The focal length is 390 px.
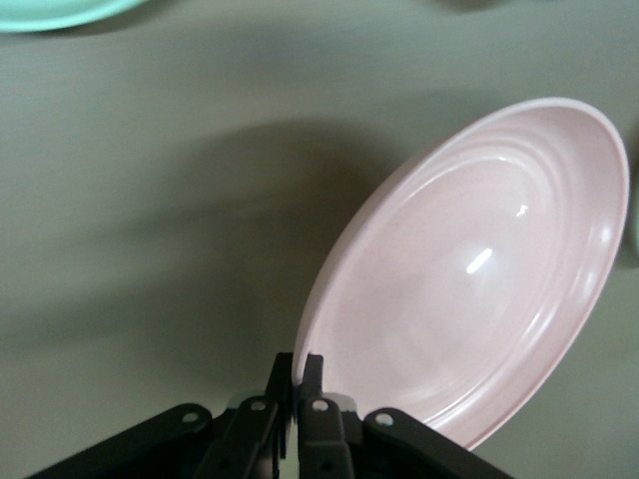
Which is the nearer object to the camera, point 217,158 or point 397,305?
point 397,305

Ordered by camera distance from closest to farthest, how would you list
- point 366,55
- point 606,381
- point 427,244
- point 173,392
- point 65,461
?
point 65,461
point 427,244
point 366,55
point 173,392
point 606,381

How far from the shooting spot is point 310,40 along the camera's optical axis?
0.20 meters

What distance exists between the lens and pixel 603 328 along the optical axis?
0.43 meters

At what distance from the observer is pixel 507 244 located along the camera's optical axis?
7.30 inches

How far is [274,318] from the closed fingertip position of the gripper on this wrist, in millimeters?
103

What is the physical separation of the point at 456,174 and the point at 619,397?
538mm

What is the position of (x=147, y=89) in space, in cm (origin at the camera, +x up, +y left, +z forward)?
(7.5, 8.5, 18.5)

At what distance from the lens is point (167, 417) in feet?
0.36

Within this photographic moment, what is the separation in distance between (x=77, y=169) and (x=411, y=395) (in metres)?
0.20

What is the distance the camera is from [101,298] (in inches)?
8.53

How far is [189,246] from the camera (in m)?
0.22

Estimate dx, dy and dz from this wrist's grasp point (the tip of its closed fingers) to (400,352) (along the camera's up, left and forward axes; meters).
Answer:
(0.010, -0.048, 0.020)

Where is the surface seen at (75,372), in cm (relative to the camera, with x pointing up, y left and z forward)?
(-7.7, 14.7, 22.9)

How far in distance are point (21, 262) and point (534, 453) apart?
0.57m

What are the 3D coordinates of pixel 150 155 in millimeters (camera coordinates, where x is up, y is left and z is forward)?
(45, 88, 197)

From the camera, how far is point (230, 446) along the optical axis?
3.70 inches

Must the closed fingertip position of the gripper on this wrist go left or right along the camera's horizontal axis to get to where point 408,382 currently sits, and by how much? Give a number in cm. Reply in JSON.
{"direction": "right", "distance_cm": 5.4}

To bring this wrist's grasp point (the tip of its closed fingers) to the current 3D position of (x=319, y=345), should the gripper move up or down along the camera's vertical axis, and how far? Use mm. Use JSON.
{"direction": "up", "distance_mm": 21}

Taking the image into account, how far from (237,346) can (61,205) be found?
135 mm

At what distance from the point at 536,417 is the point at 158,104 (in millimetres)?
506

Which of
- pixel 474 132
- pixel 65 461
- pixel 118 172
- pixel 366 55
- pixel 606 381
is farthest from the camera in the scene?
pixel 606 381

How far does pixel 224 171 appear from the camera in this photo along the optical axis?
0.701ft

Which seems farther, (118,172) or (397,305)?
(118,172)

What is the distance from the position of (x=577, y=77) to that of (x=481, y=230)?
187 millimetres

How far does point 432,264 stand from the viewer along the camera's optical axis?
170 mm

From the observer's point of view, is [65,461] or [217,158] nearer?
[65,461]
